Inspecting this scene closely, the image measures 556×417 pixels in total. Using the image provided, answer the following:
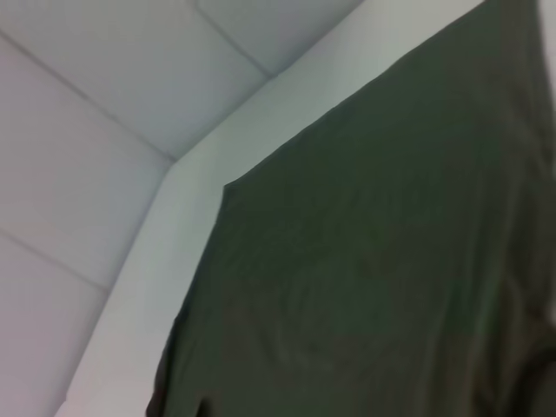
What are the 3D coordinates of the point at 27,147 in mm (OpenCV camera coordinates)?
(-524, -131, 1091)

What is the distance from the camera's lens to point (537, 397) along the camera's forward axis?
292 mm

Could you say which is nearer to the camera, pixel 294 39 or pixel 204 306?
pixel 204 306

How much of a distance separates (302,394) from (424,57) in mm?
403

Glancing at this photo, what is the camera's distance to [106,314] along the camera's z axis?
1024 millimetres

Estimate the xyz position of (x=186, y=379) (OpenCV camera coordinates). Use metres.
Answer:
(-0.112, 0.196, 0.617)

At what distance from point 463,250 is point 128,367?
1.860 ft

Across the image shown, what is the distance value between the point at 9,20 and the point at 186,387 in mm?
887

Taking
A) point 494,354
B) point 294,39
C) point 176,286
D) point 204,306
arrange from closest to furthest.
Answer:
point 494,354, point 204,306, point 176,286, point 294,39

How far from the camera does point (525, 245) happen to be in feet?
1.158

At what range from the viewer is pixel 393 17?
764 mm

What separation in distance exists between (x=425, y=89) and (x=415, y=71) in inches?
1.97

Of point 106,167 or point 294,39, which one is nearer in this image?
point 294,39

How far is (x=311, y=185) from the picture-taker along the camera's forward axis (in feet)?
2.147

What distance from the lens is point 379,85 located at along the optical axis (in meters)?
0.669

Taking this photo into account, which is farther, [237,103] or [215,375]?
[237,103]

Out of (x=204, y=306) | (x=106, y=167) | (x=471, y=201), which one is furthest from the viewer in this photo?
(x=106, y=167)

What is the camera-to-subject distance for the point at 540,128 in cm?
40.8

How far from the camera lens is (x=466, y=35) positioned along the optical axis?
573mm

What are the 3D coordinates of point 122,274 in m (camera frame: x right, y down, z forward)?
(-0.333, 0.132, 1.096)

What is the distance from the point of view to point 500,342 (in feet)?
1.063

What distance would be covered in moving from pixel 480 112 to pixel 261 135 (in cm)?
49.7

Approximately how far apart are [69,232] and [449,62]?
843 millimetres
